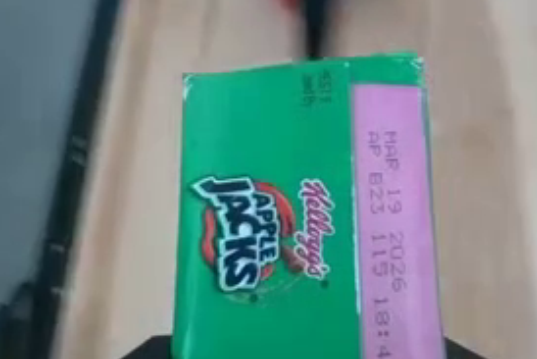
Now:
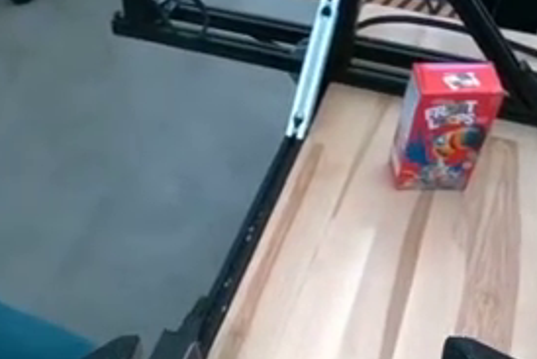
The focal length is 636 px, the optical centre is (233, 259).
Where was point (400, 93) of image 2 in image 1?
out of view
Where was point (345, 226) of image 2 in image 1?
hidden
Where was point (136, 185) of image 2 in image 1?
[15, 97]
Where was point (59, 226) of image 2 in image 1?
out of view
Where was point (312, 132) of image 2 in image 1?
out of view
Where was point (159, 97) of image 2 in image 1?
out of view
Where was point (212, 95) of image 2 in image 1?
out of view
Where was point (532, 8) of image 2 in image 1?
out of view
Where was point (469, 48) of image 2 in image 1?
out of view
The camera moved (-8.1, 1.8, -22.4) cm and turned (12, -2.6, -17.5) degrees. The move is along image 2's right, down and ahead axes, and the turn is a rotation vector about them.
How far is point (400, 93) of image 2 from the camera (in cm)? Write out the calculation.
In image 1: out of view, so can't triangulate
Estimated depth ≈ 74.0 cm
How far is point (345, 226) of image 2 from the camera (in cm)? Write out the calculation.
In image 1: hidden, so can't triangulate
Estimated depth ≈ 61.9 cm
